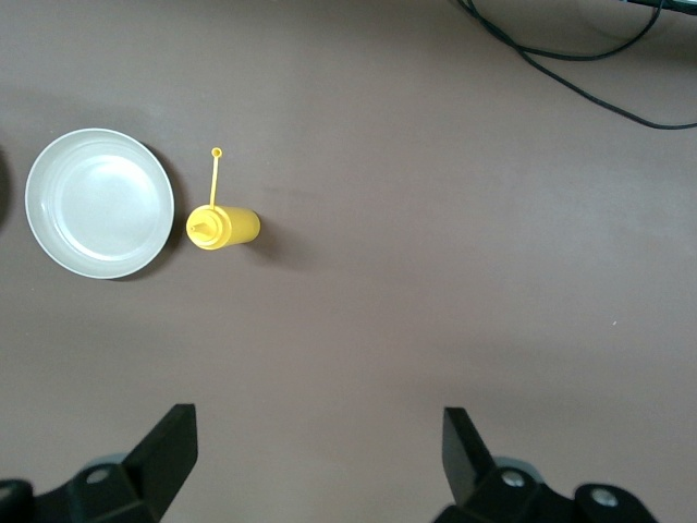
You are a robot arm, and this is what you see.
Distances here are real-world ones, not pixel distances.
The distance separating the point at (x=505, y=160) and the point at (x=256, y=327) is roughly 41.4 cm.
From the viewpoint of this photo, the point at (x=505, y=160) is 57.0 cm away.
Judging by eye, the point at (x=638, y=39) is 55.3 cm from the camera.
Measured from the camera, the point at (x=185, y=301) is 59.3 cm away.
